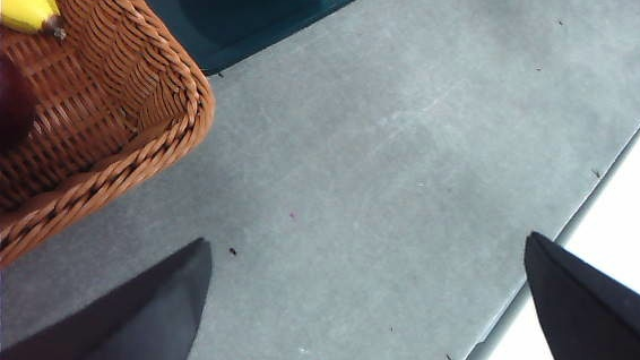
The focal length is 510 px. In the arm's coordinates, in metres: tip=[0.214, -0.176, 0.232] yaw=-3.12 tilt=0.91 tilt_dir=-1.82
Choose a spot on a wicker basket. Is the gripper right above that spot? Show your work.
Wicker basket: pixel (127, 102)
Where the gripper would land: (255, 349)
Error right in the picture ~ -0.094 m
Error up in the picture ~ 0.132 m
Picture right, in the arm's axes = (cos(yaw), sin(yaw)) = (cos(-3.12), sin(-3.12)) = (-1.000, -0.022)
Picture up, in the arm's axes = (-sin(yaw), cos(yaw)) = (0.022, -1.000)
Move = error right * picture right + error up * picture up = -0.094 * (-1.000, -0.022) + 0.132 * (0.022, -1.000) = (0.097, -0.130) m
New position = tip + move = (0.214, -0.176) + (0.097, -0.130) = (0.311, -0.306) m
Distance to move = sqrt(0.097**2 + (-0.130)**2) = 0.162 m
Lined up (within 0.02 m)? 0.162 >= 0.02, so no
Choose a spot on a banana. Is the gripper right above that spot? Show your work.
Banana: pixel (28, 7)
Where the gripper would land: (255, 349)
Error right in the picture ~ -0.148 m
Error up in the picture ~ 0.161 m
Picture right, in the arm's axes = (cos(yaw), sin(yaw)) = (cos(-3.12), sin(-3.12)) = (-1.000, -0.022)
Picture up, in the arm's axes = (-sin(yaw), cos(yaw)) = (0.022, -1.000)
Move = error right * picture right + error up * picture up = -0.148 * (-1.000, -0.022) + 0.161 * (0.022, -1.000) = (0.152, -0.158) m
New position = tip + move = (0.214, -0.176) + (0.152, -0.158) = (0.366, -0.334) m
Distance to move = sqrt(0.152**2 + (-0.158)**2) = 0.219 m
Lined up (within 0.02 m)? 0.219 >= 0.02, so no
